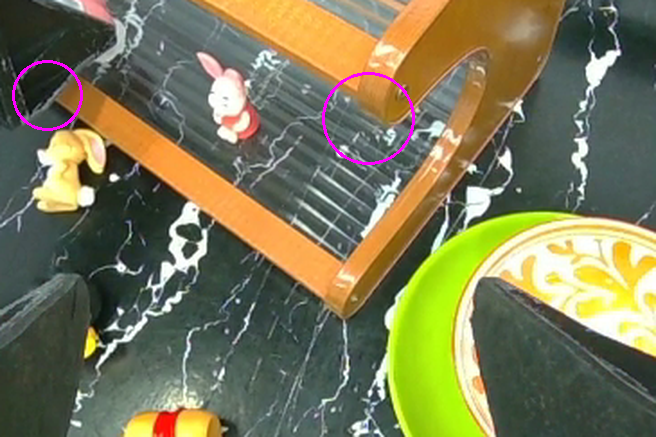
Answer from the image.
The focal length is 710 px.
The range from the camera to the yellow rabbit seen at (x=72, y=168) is forty-one centimetres.
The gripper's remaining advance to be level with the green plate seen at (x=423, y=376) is seven centimetres.
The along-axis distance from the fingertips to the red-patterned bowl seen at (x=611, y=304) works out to nine centimetres.
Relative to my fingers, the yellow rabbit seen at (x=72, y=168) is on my left.
